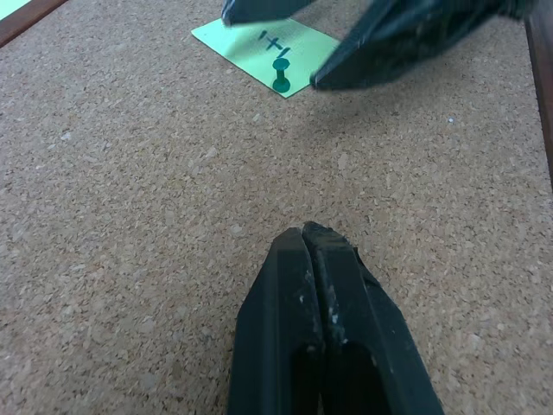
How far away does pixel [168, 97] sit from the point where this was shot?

14.7 centimetres

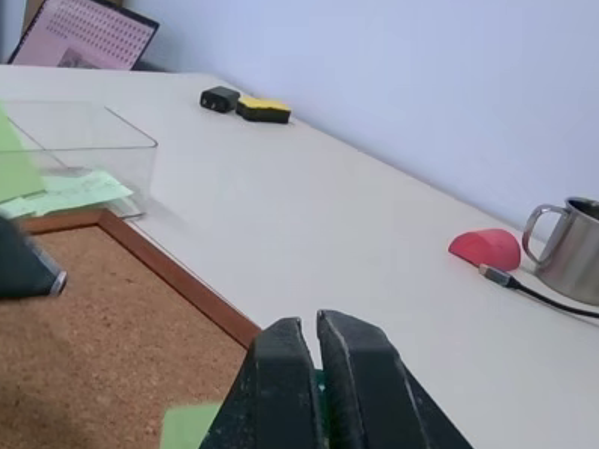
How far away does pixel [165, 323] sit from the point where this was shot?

29.5 centimetres

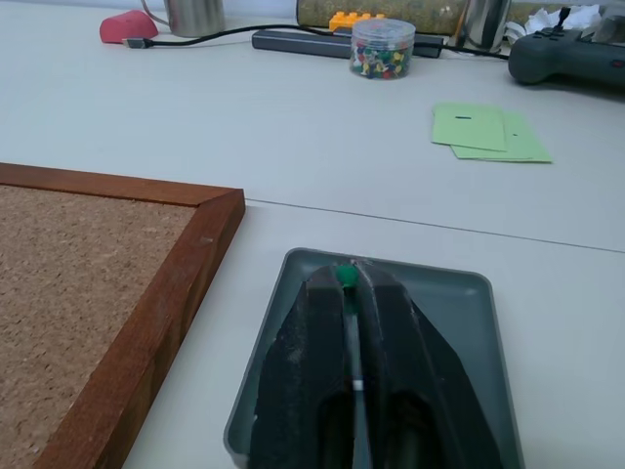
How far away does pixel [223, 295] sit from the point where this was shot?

17.3 centimetres

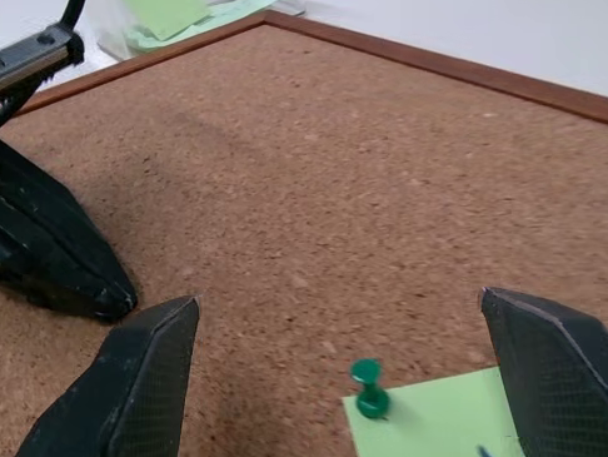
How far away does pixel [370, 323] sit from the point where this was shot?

12.8 centimetres

